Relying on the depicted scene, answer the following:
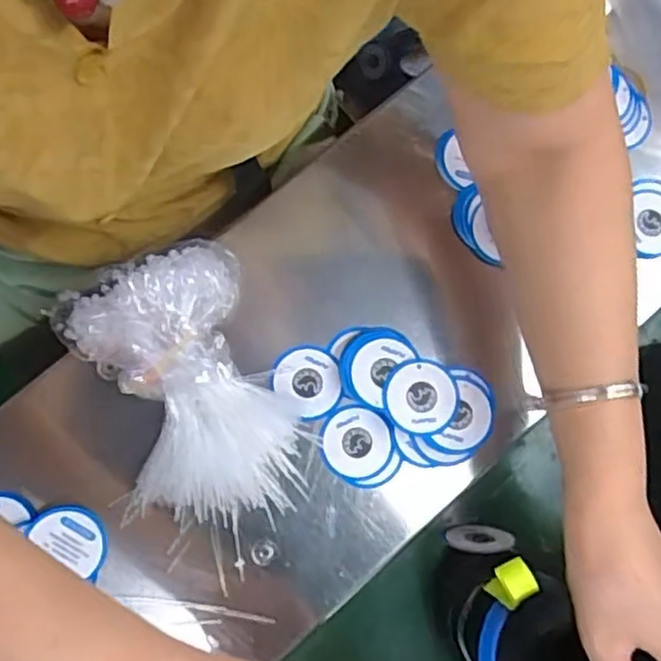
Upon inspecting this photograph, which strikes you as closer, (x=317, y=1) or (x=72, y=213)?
(x=317, y=1)

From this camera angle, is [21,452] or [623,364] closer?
[623,364]

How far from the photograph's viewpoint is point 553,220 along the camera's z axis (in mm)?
377

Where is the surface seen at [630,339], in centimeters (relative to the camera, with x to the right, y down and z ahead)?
(16.5, 0.5, 38.0)

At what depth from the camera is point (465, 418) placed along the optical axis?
44.8 centimetres

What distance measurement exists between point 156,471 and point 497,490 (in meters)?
0.238

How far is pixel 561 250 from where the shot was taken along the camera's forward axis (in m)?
0.379

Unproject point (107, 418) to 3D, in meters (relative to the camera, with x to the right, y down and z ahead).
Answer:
(-0.180, 0.071, 0.559)

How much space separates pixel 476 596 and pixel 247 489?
6.19 inches

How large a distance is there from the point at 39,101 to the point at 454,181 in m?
0.277

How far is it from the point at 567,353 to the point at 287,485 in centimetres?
19.2

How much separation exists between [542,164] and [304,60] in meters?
0.143

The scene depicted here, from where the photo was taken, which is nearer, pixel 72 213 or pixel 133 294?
pixel 72 213

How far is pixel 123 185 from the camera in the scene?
37.1 cm

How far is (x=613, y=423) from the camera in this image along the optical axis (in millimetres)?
376

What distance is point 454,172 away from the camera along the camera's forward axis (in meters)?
0.479

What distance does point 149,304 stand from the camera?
0.422 meters

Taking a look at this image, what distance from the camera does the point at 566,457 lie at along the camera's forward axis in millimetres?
388

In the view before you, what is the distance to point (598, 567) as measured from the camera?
1.180ft

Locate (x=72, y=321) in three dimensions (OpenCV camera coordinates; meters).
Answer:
(-0.159, -0.006, 0.426)

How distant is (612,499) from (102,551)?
305 millimetres

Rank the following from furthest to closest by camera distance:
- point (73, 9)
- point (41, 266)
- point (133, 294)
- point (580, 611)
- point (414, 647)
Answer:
1. point (41, 266)
2. point (414, 647)
3. point (133, 294)
4. point (580, 611)
5. point (73, 9)

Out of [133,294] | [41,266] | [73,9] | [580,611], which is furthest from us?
[41,266]
